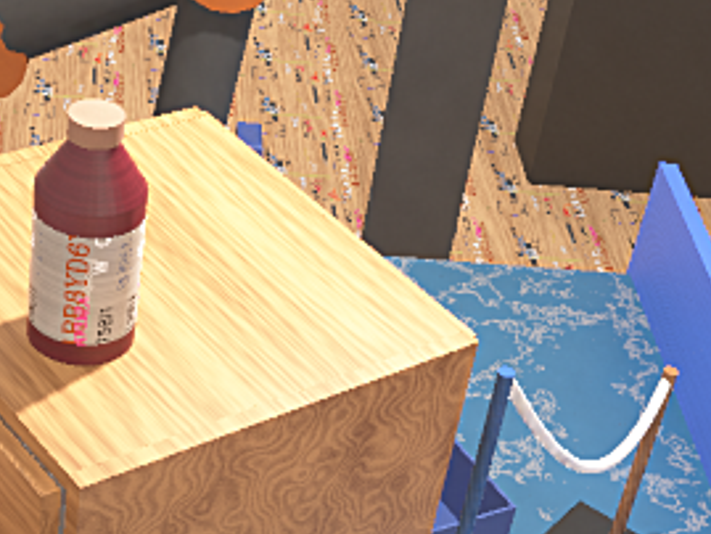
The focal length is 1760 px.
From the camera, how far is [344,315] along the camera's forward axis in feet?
3.454

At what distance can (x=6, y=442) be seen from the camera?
3.059ft

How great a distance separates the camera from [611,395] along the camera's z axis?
1.896 meters

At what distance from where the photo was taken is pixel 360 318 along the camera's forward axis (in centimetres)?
105.3

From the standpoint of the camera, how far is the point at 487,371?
1.897 metres
